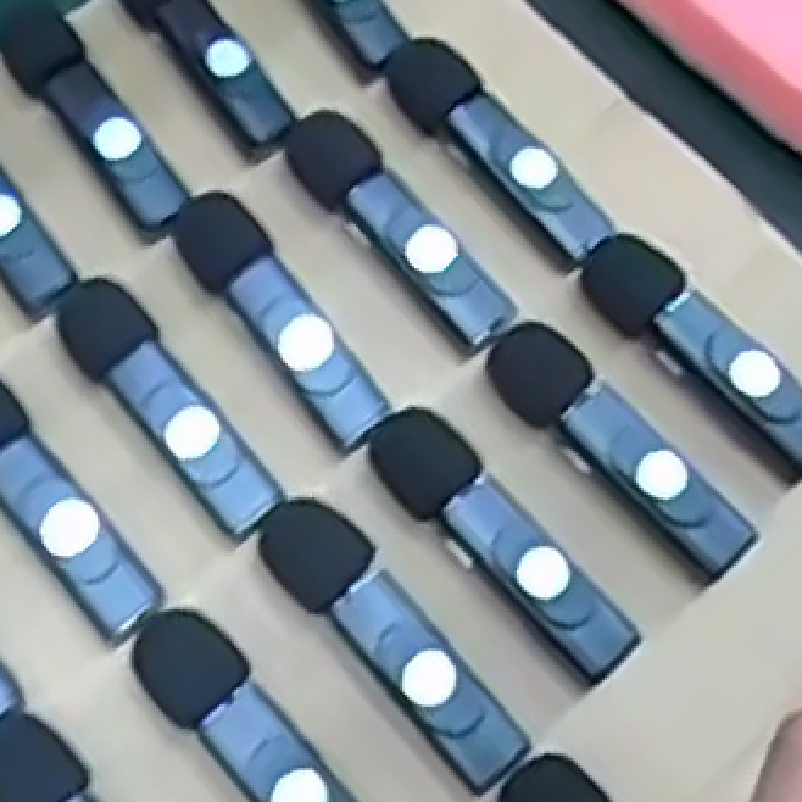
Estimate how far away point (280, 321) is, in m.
0.316
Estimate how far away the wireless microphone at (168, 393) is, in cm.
31.1
